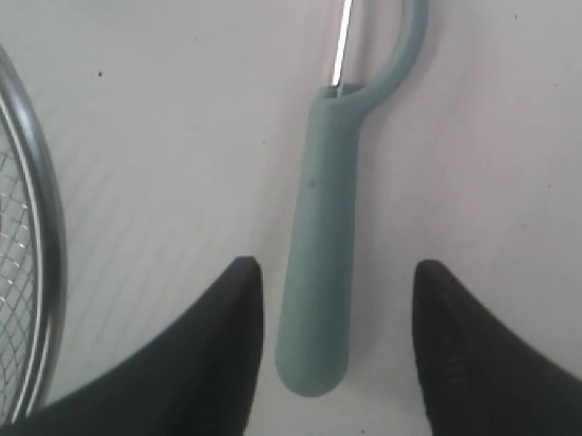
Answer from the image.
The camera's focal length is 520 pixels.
**Question:** Gripper-to-peeler handle at pixel (313,338) alignment offset, please.
A. left by 0.3 inches, then down by 1.5 inches
B. left by 0.3 inches, then up by 1.5 inches
**Answer:** A

**Question:** How far forward of the tool tip is the peeler handle at pixel (313,338), along the tool axis?
A. 1.4 inches
B. 0.9 inches
**Answer:** A

